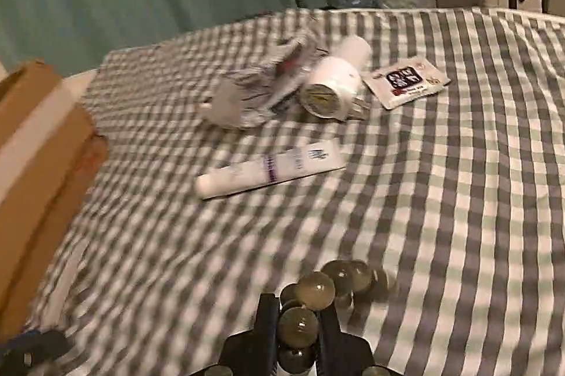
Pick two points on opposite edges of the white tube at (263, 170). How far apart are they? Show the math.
Physical size ≈ 11.6 cm
Edges: (195, 187), (340, 152)
Apparent size = √((340 − 195)² + (187 − 152)²) = 149 px
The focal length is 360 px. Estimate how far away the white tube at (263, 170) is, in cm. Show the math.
Depth = focal length × physical size / apparent size = 360 × 11.6 / 149 = 28.0 cm
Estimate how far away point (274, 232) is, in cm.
23.8
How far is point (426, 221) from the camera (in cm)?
20.8
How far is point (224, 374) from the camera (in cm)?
7.3
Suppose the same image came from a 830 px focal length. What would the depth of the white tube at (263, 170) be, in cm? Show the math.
Depth = focal length × physical size / apparent size = 830 × 11.6 / 149 = 64.6 cm
